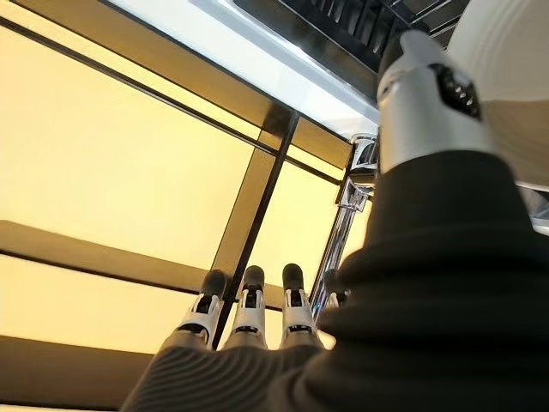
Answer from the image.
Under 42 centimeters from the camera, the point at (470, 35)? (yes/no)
Yes.
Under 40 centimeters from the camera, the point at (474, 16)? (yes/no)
Yes.
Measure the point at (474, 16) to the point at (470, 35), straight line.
1.4 centimeters.
